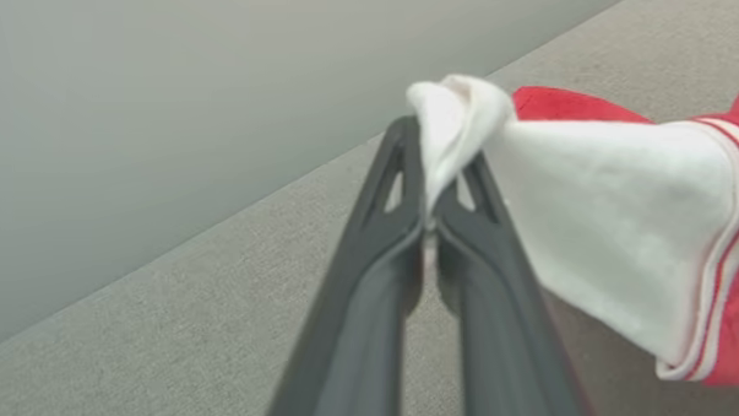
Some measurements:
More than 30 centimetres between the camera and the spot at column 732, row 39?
Yep
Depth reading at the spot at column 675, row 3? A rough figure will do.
61 centimetres
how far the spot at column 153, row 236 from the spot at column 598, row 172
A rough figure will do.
68 centimetres
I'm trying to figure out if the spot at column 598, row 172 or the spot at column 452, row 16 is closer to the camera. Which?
The spot at column 598, row 172
